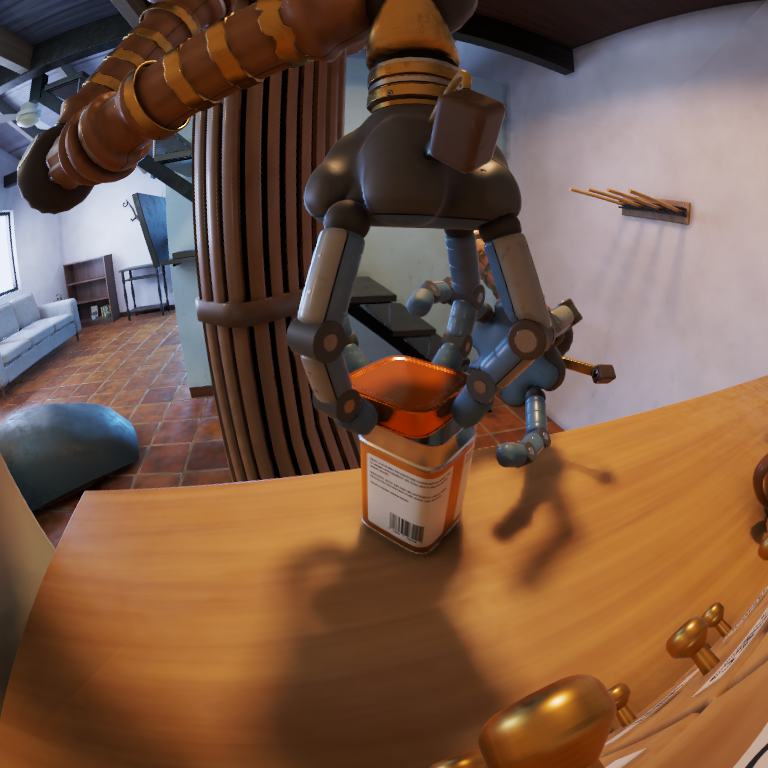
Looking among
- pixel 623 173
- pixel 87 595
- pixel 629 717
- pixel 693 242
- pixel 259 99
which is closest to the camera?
pixel 629 717

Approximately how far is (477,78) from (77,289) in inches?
242.11

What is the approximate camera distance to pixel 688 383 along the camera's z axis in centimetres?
120.4

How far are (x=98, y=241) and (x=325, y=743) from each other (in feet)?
21.213

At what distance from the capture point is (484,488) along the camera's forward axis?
1.184 feet

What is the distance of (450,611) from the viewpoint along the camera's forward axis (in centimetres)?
23.2

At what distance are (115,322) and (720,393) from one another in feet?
20.789

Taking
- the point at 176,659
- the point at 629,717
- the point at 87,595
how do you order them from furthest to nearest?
the point at 87,595 > the point at 176,659 > the point at 629,717

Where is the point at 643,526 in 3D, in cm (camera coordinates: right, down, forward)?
(26.3, 14.5, 28.9)

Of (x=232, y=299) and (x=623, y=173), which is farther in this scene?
(x=623, y=173)

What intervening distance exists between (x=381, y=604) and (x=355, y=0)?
1.330ft

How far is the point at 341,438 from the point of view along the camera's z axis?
929 millimetres

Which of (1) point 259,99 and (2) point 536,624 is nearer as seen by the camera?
(2) point 536,624

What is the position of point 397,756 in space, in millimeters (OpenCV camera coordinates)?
(8, 213, 133)

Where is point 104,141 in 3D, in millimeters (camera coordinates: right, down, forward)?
(-228, -198, 191)

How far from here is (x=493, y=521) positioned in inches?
12.49

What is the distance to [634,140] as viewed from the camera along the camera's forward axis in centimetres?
119.5

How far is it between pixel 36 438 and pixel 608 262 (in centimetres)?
305.8

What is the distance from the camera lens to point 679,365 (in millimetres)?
1246

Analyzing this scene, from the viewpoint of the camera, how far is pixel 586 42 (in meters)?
1.174

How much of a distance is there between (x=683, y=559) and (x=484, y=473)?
0.780ft

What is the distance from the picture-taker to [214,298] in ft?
2.128

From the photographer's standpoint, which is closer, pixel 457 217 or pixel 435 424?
pixel 457 217
